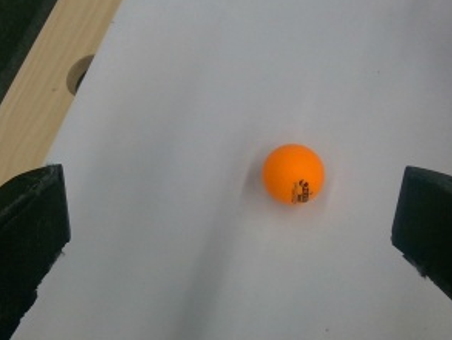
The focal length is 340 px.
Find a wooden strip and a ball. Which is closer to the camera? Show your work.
Wooden strip: pixel (39, 99), depth: about 33.9 cm
Ball: pixel (293, 175), depth: about 20.8 cm
Comparison: 20.8 < 33.9
Closer to the camera: ball
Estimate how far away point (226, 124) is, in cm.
26.9
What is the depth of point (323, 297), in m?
0.22
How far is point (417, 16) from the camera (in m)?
0.27
